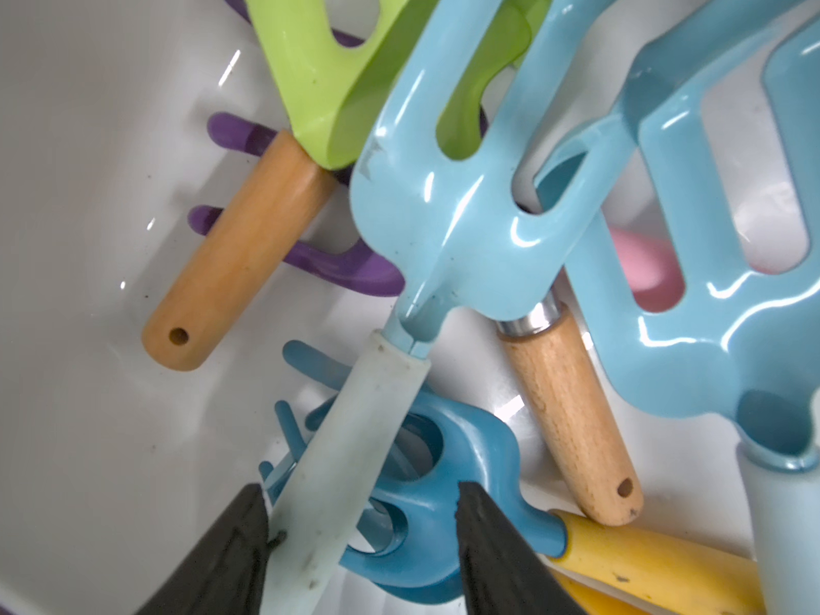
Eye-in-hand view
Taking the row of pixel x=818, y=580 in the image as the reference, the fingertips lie above it.
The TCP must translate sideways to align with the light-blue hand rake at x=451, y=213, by 2 centimeters to the right.
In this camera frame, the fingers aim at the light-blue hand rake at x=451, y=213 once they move up.
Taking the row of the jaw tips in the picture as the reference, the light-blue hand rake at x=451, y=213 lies above it.
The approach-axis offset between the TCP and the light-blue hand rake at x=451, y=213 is 3 centimeters.
